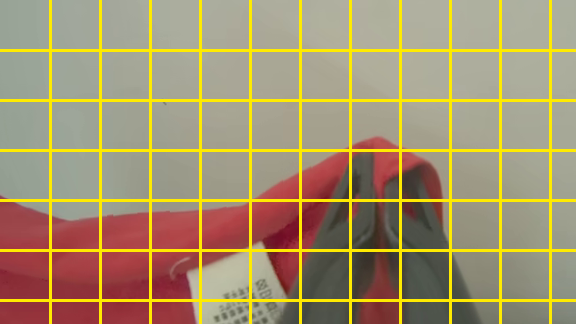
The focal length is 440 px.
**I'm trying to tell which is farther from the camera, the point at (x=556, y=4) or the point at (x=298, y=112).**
The point at (x=298, y=112).

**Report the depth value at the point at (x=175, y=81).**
20.3 inches.

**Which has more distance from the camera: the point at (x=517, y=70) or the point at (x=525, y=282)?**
The point at (x=525, y=282).

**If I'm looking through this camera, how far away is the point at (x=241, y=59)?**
18.5 inches.

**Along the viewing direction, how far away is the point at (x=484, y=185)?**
16.7 inches.

